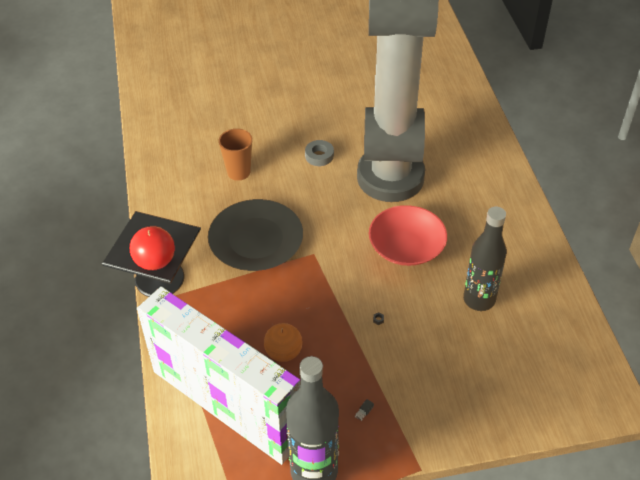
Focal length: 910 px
1. Please tell me the depth of the point at x=192, y=230 as seen from the camera. Answer in m.
About 1.66 metres.
2. For this image, determine the depth of the cup at x=236, y=153. Answer in m.
About 1.81 metres.
3. How far into the scene is the bottle at x=486, y=263, counting from the camera (m)?
It's roughly 1.56 metres from the lens.
4. What's the distance from my viewpoint to the point at x=202, y=354 (m)?
Close to 1.39 metres.
5. Taking the point at x=157, y=308 as the closer one, how much farther is the point at x=584, y=187 (m)?
1.71 metres more distance.
6. what is distance of the point at x=166, y=226 to the camera
Answer in m.
It's about 1.67 metres away.
7. Is the point at x=472, y=306 more remote from the camera than the point at x=83, y=258?
No.
